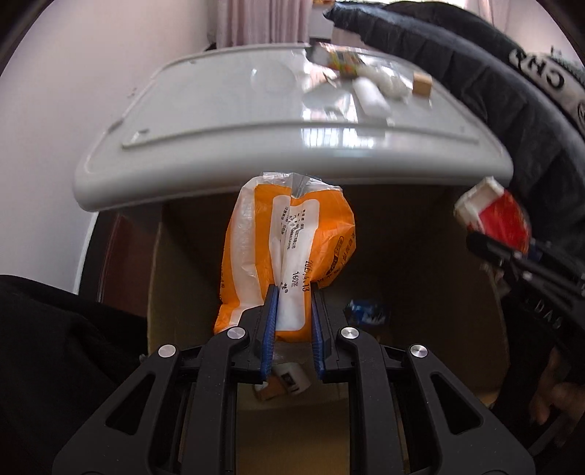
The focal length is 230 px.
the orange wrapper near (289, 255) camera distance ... 4.5in
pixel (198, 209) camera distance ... 8.9in
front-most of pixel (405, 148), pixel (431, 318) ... Pixel (405, 148)
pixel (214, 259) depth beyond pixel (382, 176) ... 6.0in
